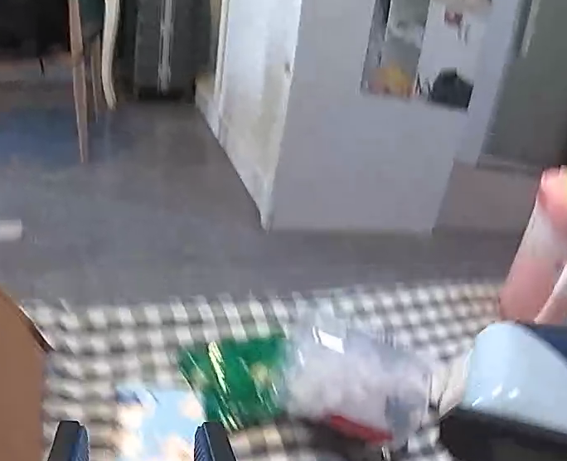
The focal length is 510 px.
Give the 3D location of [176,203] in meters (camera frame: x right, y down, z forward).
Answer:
(-0.326, -0.085, 1.553)

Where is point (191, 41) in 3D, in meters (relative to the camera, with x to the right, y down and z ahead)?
(-0.382, -0.894, 2.270)

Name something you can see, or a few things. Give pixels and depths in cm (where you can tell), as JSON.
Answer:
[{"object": "green packet", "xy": [230, 378], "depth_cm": 31.8}, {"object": "blue-white tissue pack", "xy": [157, 445], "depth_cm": 25.3}, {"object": "clear plastic bag", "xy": [354, 386]}, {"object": "pink bottle", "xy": [562, 246], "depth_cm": 39.5}]

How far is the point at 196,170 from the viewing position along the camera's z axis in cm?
178.6

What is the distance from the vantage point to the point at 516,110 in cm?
161.3

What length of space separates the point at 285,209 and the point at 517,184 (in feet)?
3.076

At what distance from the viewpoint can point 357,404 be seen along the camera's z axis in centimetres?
27.8

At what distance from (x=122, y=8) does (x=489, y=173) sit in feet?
5.574

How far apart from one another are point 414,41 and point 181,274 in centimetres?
91.2

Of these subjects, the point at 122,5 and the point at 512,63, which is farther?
the point at 122,5

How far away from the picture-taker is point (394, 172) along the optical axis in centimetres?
154.7

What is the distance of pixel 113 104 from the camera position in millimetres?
2251

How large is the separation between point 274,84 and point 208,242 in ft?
1.629

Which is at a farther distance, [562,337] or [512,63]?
[512,63]

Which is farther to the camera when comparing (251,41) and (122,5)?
(122,5)

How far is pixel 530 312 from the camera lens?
0.435 metres

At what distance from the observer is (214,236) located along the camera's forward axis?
4.714 feet

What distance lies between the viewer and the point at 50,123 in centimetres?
195.8
